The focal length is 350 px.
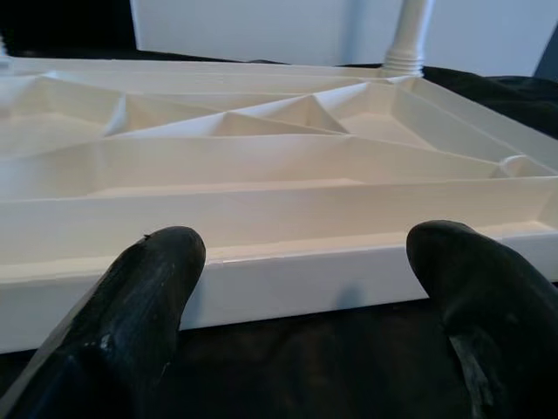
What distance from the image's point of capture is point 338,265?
146 mm

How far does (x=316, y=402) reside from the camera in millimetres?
128

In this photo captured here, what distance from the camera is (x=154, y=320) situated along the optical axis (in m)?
0.067

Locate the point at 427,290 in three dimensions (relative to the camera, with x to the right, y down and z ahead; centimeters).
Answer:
(4.0, 2.3, 9.4)

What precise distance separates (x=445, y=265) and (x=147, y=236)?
0.236ft

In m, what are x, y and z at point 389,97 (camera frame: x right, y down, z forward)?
(0.112, -0.106, 0.355)

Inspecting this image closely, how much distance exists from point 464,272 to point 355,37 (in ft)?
2.103

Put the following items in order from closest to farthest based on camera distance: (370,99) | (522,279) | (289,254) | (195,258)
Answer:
(522,279) < (195,258) < (289,254) < (370,99)

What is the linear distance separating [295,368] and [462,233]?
88mm

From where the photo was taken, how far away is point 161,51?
616 millimetres

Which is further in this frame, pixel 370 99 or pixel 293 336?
pixel 370 99

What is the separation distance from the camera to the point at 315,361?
14.2cm

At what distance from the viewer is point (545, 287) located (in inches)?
2.53

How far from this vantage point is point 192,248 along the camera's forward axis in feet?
0.299

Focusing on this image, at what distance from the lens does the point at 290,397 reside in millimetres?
128

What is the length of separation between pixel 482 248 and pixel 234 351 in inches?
4.07

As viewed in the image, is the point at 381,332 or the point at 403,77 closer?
the point at 381,332

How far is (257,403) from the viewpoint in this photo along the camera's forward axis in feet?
0.410

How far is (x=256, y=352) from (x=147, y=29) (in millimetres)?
615

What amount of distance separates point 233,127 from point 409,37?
0.781 feet

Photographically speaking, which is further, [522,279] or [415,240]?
[415,240]

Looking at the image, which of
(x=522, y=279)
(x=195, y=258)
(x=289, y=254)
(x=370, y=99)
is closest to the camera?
(x=522, y=279)

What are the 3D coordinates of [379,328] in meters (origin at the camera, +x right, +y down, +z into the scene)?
(0.045, 0.056, 0.157)
